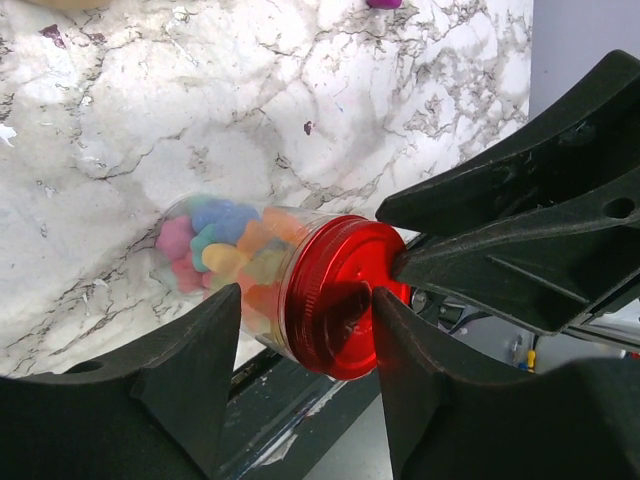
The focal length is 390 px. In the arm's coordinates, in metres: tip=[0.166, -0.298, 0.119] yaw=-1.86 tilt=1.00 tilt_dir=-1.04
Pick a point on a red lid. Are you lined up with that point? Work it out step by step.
Red lid: pixel (345, 260)
Going straight down, the gripper lands at: (305, 294)
Offset right in the picture ≈ 0.004 m
Offset up in the picture ≈ 0.016 m
Picture right, in the arm's axes = (cos(yaw), sin(yaw)) = (cos(-1.86), sin(-1.86)) = (-0.285, -0.958)
Picture up, in the arm's axes = (-sin(yaw), cos(yaw)) = (0.958, -0.285)
Move = offset right · picture right + offset up · picture up = 0.004 · (-0.285, -0.958) + 0.016 · (0.958, -0.285) = (0.014, -0.008) m
New position = tip + move = (0.166, -0.298) + (0.014, -0.008) = (0.180, -0.306) m
Length of the move = √(0.014² + (-0.008)²) = 0.016 m
Lined up (within 0.02 m)? 0.016 < 0.02, so yes
